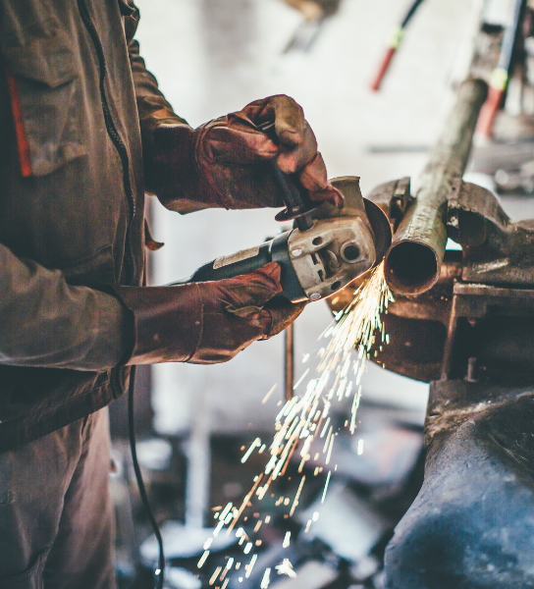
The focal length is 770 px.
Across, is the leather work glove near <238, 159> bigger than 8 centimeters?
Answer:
yep
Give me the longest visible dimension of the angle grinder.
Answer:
27.3 centimeters
